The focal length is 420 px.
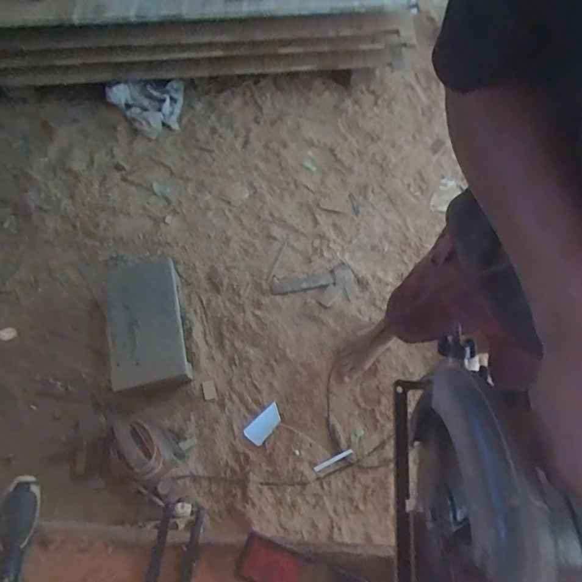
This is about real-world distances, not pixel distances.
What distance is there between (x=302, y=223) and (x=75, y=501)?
1025mm

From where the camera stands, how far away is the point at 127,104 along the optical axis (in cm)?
144.8

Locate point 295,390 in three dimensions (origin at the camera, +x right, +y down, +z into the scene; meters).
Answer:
(0.013, 0.282, 1.183)

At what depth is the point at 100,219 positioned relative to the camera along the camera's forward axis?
1.324m

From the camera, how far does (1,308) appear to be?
48.26 inches

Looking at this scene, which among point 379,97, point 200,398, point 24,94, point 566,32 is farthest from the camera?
point 379,97

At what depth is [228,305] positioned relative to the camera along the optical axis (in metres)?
1.259

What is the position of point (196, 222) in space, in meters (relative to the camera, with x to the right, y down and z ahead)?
(-0.308, -0.222, 1.360)

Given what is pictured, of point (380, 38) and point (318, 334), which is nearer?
point (318, 334)

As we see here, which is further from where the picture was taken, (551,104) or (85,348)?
(85,348)

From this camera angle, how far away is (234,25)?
1371 millimetres

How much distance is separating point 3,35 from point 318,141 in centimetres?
99.2

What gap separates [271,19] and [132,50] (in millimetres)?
466

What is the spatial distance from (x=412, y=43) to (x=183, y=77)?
888 millimetres

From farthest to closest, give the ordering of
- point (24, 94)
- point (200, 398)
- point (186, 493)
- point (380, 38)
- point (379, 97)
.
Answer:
point (379, 97), point (380, 38), point (24, 94), point (200, 398), point (186, 493)

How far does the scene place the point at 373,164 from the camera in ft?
4.967

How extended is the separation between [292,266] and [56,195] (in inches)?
30.41

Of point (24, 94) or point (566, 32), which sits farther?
point (24, 94)

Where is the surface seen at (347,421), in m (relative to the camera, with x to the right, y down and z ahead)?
(0.157, 0.364, 1.156)

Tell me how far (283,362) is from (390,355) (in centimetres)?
31.4

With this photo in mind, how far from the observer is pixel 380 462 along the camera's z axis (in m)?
1.117

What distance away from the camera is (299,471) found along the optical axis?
110.7cm

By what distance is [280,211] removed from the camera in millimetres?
1393
